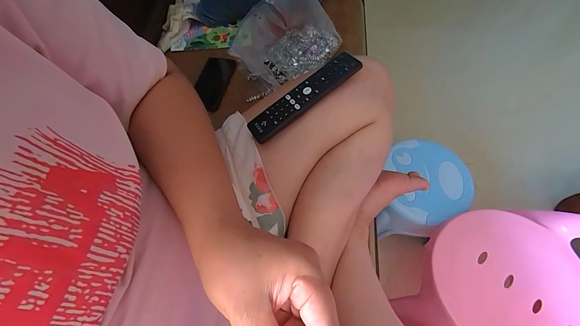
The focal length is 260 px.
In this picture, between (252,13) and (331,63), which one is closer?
(331,63)

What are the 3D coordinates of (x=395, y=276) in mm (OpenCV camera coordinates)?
(323, 346, 785)

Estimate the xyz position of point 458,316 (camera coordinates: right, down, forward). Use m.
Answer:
(0.351, 0.319, 0.535)

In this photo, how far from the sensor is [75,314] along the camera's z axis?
147 millimetres

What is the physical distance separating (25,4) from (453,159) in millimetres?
837

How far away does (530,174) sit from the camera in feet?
3.596

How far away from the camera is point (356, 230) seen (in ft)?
1.429

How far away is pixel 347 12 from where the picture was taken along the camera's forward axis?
29.96 inches

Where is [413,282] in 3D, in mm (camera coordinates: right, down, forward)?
(362, 351, 753)

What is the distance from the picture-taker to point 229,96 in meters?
0.726

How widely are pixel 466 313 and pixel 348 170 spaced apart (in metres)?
0.467

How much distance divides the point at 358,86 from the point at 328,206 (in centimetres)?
17.1

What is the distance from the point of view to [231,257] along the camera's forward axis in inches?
6.52

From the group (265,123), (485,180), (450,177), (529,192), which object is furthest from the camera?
(529,192)

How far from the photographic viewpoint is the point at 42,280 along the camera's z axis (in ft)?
0.450

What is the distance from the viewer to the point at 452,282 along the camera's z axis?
56.0 cm

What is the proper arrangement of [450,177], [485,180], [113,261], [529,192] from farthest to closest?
1. [529,192]
2. [485,180]
3. [450,177]
4. [113,261]

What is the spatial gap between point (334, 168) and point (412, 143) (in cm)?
51.8

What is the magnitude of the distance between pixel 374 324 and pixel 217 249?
0.246 meters

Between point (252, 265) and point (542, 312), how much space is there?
2.356 feet

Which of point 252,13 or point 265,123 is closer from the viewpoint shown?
point 265,123

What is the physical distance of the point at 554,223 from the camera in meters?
0.605

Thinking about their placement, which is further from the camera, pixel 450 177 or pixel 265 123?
pixel 450 177
